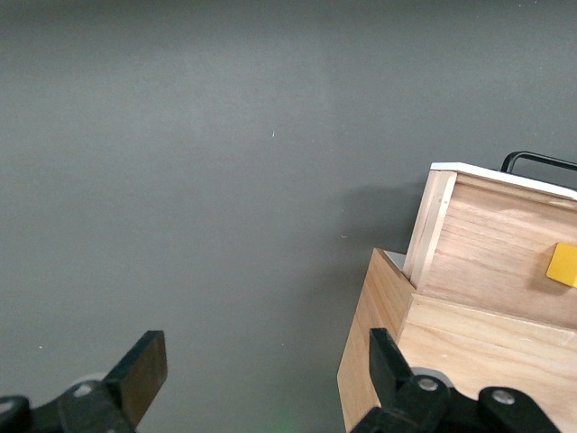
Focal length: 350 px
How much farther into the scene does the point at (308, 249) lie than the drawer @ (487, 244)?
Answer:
16.2 centimetres
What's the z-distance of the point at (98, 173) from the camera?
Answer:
58.3 centimetres
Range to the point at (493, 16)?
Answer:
51.6 centimetres
